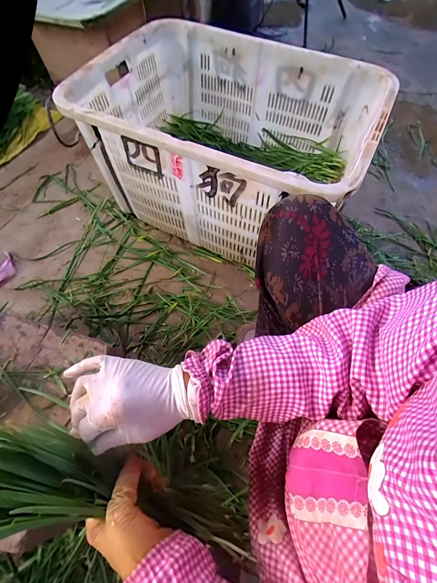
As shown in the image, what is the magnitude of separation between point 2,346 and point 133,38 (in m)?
0.774

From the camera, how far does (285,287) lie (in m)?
0.386

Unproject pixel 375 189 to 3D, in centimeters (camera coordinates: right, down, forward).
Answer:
(56.2, -36.6, 100.8)

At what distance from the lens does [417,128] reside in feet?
3.952

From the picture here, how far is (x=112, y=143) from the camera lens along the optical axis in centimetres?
62.6

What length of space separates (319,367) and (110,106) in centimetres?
80.1

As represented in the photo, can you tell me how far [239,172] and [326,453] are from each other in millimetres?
445

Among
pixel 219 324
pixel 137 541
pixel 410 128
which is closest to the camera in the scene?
pixel 137 541

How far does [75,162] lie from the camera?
39.61 inches

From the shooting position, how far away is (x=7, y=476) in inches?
9.34

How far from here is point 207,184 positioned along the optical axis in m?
0.596

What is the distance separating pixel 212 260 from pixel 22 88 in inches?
43.19

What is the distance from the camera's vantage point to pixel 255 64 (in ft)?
2.432

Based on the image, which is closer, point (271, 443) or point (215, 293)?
point (271, 443)

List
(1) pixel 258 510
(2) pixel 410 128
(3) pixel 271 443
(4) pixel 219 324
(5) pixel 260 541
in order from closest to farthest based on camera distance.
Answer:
(5) pixel 260 541
(1) pixel 258 510
(3) pixel 271 443
(4) pixel 219 324
(2) pixel 410 128

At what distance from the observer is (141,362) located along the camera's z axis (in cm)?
31.9

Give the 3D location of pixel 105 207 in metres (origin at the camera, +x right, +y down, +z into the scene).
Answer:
(-0.368, -0.273, 0.913)

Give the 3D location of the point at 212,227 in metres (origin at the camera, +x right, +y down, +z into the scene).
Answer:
(-0.015, -0.162, 0.717)

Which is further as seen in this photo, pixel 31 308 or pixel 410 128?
pixel 410 128

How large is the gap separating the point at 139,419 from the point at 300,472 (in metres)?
0.168

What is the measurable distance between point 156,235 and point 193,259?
0.471 ft

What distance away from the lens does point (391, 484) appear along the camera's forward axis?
0.176 metres

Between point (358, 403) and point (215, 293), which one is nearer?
point (358, 403)
